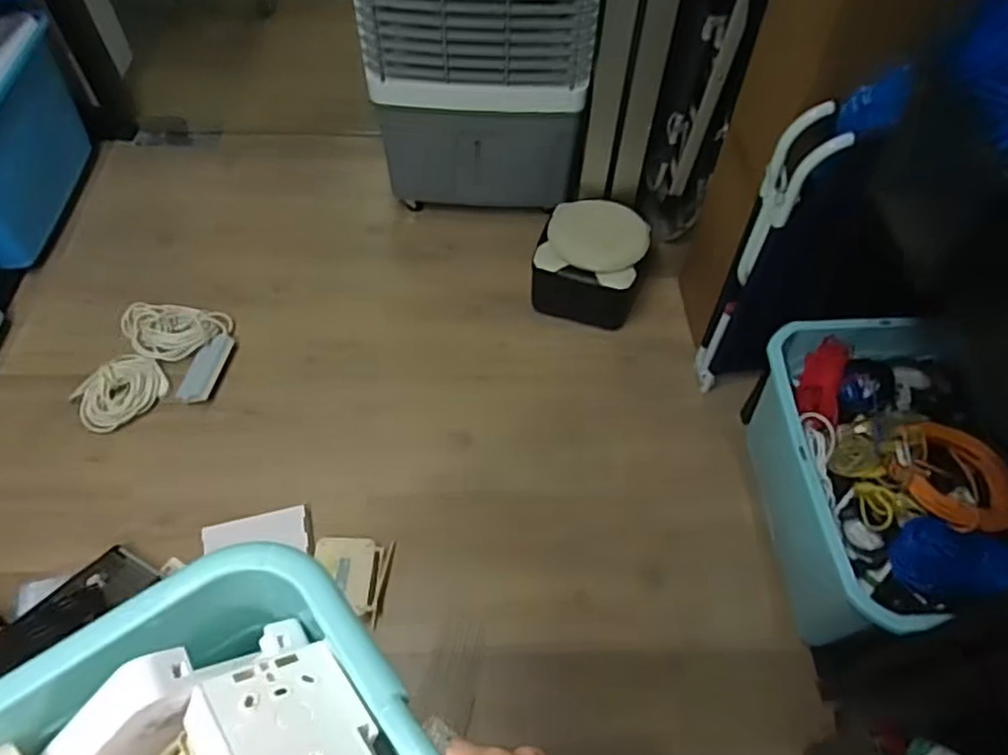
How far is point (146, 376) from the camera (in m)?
1.724
